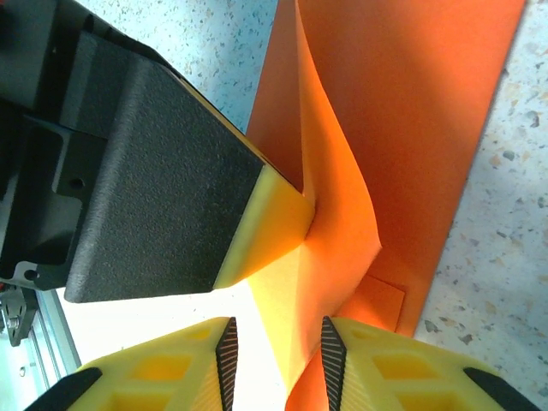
the depth at the surface at (99,93)?
=> 7.1 cm.
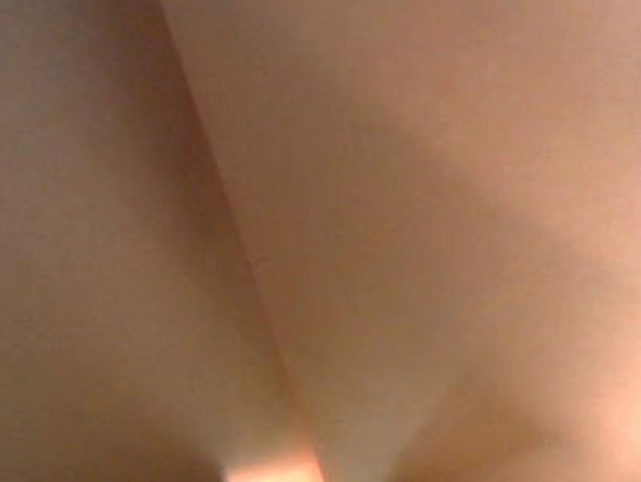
the depth at the surface at (598,318)?
=> 8.7 cm.
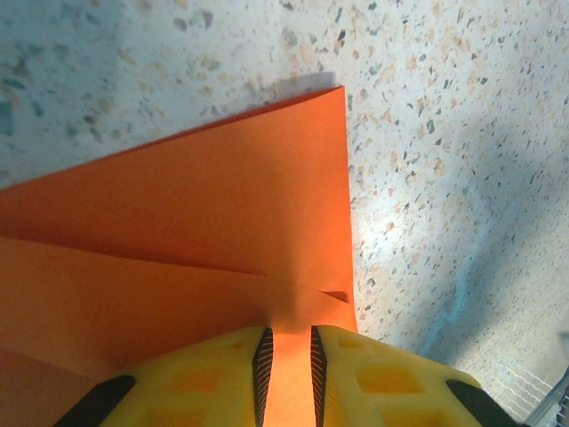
the depth at the surface at (468,293)?
=> 16.9 cm.
